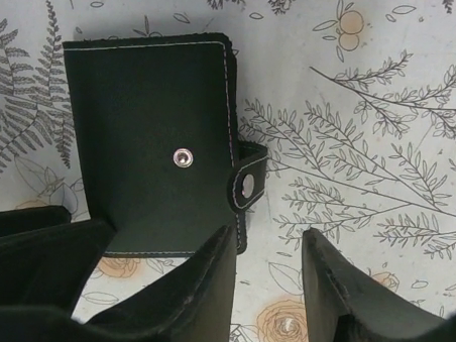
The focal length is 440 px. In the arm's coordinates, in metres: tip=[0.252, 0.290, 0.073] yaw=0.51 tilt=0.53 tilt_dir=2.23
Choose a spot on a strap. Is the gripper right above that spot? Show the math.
Strap: at (249, 174)
Where the gripper would land: (282, 173)
Offset right in the image ≈ -0.011 m
Offset up in the image ≈ 0.009 m
Image right, in the arm's axes = (cos(yaw), sin(yaw)) = (cos(0.51), sin(0.51)) = (0.873, 0.488)
Image up, in the arm's axes = (-sin(yaw), cos(yaw)) = (-0.488, 0.873)
Move = offset right × image right + offset up × image up = -0.011 × (0.873, 0.488) + 0.009 × (-0.488, 0.873) = (-0.014, 0.002) m
Goal = tip + move = (0.252, 0.290) + (-0.014, 0.002) = (0.238, 0.292) m
Distance to move = √((-0.014)² + 0.002²) = 0.014 m
Lined up (within 0.02 m)? 0.014 < 0.02, so yes
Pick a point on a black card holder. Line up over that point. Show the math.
Black card holder: at (173, 175)
Where the gripper would land: (282, 173)
Offset right in the image ≈ -0.048 m
Offset up in the image ≈ 0.004 m
Image right, in the arm's axes = (cos(yaw), sin(yaw)) = (cos(0.51), sin(0.51)) = (0.873, 0.488)
Image up, in the arm's axes = (-sin(yaw), cos(yaw)) = (-0.488, 0.873)
Move = offset right × image right + offset up × image up = -0.048 × (0.873, 0.488) + 0.004 × (-0.488, 0.873) = (-0.044, -0.020) m
Goal = tip + move = (0.252, 0.290) + (-0.044, -0.020) = (0.208, 0.270) m
Distance to move = √((-0.044)² + (-0.020)²) = 0.048 m
Lined up before moving (within 0.02 m)? 0.048 ≥ 0.02, so no
